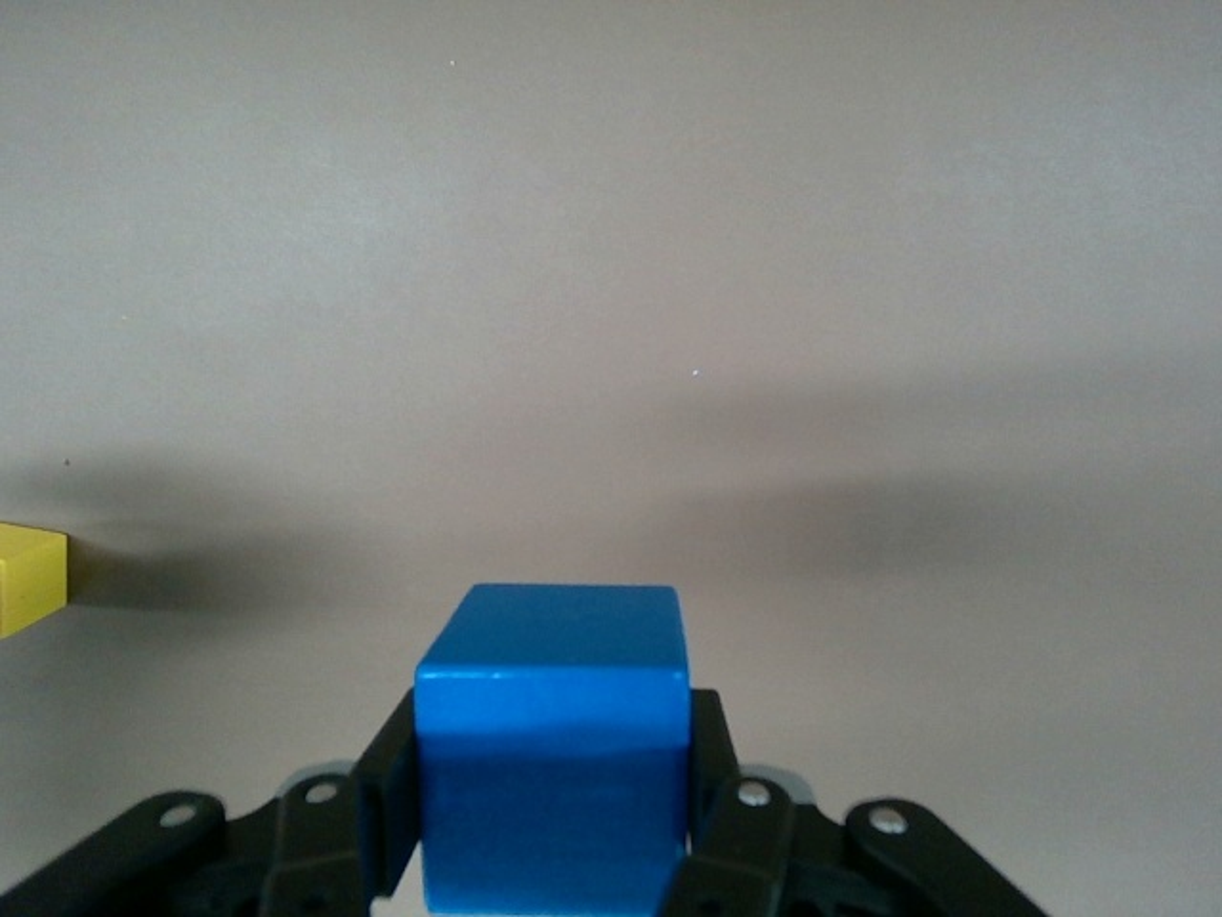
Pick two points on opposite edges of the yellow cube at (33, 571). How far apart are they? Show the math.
True span ~ 5.5 cm
Edges: (33, 530), (33, 621)
Apparent span = 621 - 530 = 91 px
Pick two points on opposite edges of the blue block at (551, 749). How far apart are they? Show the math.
True span ~ 4.8 cm
Edges: (419, 749), (686, 749)
Apparent span = 686 - 419 = 267 px
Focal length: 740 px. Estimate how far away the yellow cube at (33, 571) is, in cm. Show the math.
Depth = focal length * true span / apparent span = 740 * 5.5 / 91 = 44.7 cm
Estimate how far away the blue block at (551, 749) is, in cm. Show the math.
Depth = focal length * true span / apparent span = 740 * 4.8 / 267 = 13.3 cm
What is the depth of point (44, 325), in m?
0.43
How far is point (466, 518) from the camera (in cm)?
44.9
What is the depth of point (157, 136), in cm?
40.5
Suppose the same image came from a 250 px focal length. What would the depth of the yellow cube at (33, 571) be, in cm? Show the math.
Depth = focal length * true span / apparent span = 250 * 5.5 / 91 = 15.1 cm
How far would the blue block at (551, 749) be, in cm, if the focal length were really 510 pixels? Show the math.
Depth = focal length * true span / apparent span = 510 * 4.8 / 267 = 9.2 cm
